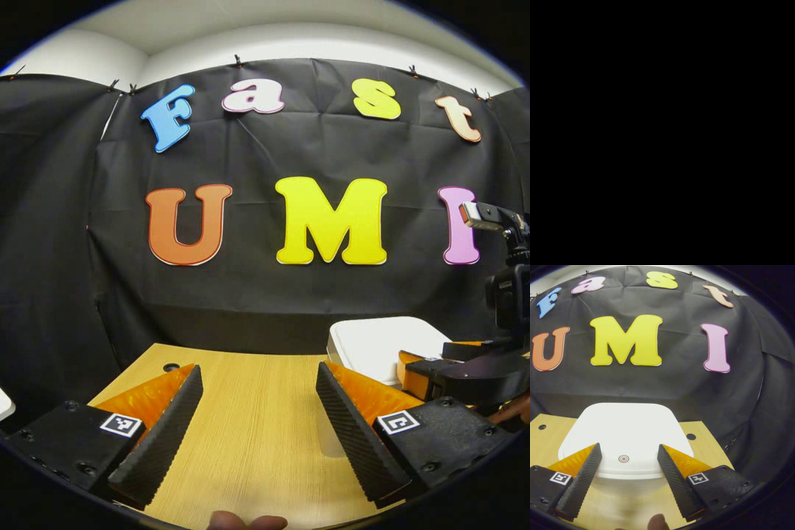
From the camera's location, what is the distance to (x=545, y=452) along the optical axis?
251 millimetres

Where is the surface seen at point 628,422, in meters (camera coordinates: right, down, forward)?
(-0.066, 0.057, 0.223)

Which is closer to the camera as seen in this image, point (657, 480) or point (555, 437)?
point (657, 480)

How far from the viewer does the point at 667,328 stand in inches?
18.69

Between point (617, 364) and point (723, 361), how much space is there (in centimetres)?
54.1

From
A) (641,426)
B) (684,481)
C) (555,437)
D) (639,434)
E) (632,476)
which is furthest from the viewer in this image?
(555,437)

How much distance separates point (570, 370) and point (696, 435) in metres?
0.78

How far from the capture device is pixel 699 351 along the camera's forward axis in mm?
522

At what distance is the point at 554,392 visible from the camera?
0.45 m

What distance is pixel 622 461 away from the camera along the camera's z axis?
0.13 metres

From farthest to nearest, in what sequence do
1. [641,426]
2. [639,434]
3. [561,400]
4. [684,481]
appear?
[561,400], [641,426], [639,434], [684,481]

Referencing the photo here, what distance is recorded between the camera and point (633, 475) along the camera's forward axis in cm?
11.1

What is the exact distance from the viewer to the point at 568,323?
0.34m

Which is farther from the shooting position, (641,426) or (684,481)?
(641,426)

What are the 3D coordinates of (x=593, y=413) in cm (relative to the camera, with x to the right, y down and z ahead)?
(-15.0, 4.0, 22.4)

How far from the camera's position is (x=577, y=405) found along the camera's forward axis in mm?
515

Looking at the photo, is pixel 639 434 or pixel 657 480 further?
pixel 639 434

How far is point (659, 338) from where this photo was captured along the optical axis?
0.49 meters

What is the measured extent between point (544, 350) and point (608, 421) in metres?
0.67

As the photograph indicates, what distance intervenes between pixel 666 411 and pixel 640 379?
31.2cm

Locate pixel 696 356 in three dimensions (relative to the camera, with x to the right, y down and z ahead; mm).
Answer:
(180, -226, 530)

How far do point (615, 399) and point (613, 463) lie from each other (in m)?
0.47

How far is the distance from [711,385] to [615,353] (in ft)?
1.73
